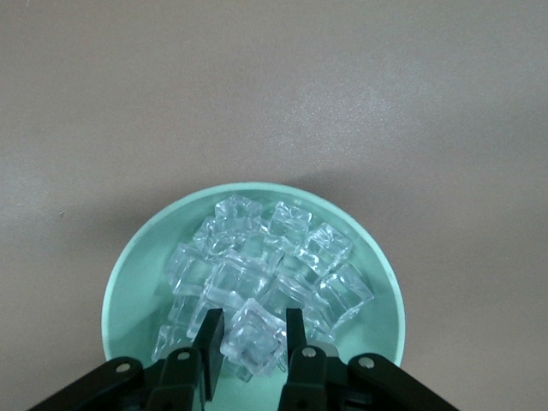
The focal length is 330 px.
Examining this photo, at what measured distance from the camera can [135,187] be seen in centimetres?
19.2

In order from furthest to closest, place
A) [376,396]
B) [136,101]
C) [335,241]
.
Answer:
[136,101], [335,241], [376,396]

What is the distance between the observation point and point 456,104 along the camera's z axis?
0.183 metres

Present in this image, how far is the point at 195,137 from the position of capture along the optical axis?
0.188 m

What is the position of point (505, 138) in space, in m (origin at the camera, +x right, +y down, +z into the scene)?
(0.129, -0.039, 0.184)

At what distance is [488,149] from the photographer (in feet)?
0.607

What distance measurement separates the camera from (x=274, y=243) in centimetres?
17.0

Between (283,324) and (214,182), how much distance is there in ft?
0.285

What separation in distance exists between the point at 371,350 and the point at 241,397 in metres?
0.076

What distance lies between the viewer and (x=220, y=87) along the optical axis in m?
0.184

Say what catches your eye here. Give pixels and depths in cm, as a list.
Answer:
- bowl (120,287): 14.9 cm

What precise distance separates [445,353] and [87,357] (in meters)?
0.221

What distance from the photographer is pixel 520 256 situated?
7.57 inches

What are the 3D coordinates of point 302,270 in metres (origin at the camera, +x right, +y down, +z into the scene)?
(0.014, 0.033, 0.173)

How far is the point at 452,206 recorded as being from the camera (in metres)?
0.189

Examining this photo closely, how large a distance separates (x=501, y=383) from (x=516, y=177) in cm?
12.6

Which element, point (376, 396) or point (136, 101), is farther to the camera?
point (136, 101)
